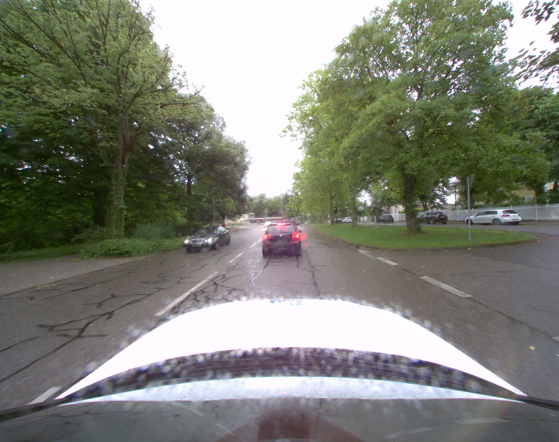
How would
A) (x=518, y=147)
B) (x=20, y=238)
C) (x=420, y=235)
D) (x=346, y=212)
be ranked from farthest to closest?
(x=346, y=212) → (x=20, y=238) → (x=420, y=235) → (x=518, y=147)

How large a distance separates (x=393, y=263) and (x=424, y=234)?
6.92m

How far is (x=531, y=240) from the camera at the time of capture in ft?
30.6

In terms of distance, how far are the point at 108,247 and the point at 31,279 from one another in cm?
408

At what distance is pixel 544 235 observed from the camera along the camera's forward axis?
10625 millimetres

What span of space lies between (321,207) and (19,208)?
137ft

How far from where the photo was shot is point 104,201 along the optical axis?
13.2 metres

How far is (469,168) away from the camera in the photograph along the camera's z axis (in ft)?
34.2

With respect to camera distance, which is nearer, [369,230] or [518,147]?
[518,147]

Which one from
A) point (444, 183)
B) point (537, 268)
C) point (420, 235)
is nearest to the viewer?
point (537, 268)

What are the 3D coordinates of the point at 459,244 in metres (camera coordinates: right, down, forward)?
(7.71, 1.08, 9.15)

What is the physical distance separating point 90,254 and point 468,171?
1981 centimetres

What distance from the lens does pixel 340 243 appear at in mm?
14106

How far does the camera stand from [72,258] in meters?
11.0

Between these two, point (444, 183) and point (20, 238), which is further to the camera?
point (444, 183)

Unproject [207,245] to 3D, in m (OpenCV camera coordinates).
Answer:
(-4.40, 1.50, 12.14)

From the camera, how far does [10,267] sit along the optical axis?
8783mm

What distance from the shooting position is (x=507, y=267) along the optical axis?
18.8 ft

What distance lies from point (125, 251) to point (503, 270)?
14853 mm

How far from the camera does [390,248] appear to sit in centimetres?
1047

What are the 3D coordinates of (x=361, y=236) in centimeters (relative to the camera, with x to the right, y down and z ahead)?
(581, 122, 1560)

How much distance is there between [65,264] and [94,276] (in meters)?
3.88

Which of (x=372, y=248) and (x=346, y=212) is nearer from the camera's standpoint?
(x=372, y=248)
